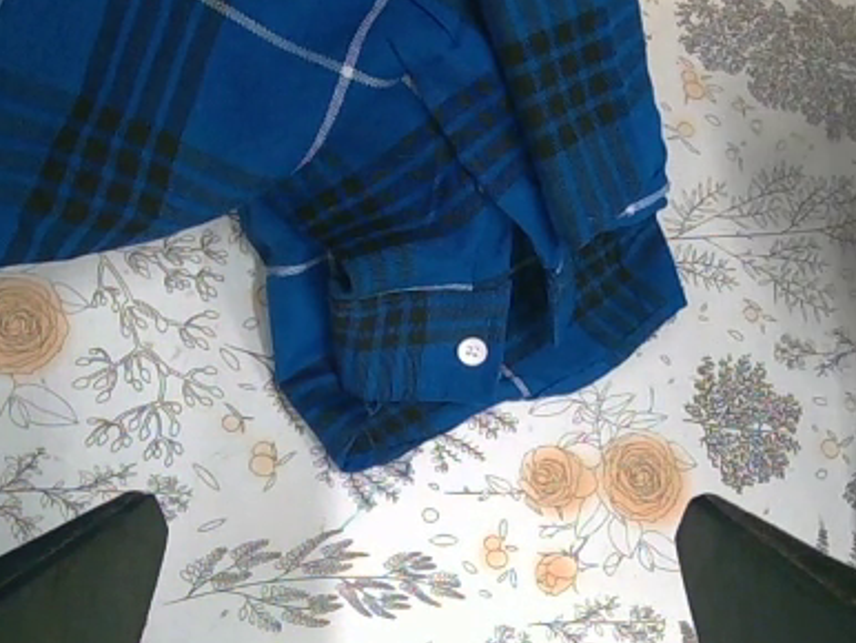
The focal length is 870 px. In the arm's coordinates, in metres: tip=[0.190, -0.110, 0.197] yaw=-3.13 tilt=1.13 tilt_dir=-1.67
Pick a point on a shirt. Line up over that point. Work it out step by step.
Shirt: at (27, 63)
Spot straight below the gripper: (307, 573)
Gap right in the image ≈ -0.088 m
Gap up in the image ≈ 0.117 m
Image right, in the arm's axes = (cos(yaw), sin(yaw)) = (cos(-3.13), sin(-3.13)) = (-1.000, -0.012)
Image up, in the arm's axes = (-sin(yaw), cos(yaw)) = (0.012, -1.000)
Move = gap right × image right + gap up × image up = -0.088 × (-1.000, -0.012) + 0.117 × (0.012, -1.000) = (0.089, -0.116) m
Target = tip + move = (0.190, -0.110) + (0.089, -0.116) = (0.279, -0.226) m
Distance to move = √(0.089² + (-0.116)²) = 0.146 m
Already lined up (within 0.02 m)? 0.146 ≥ 0.02, so no
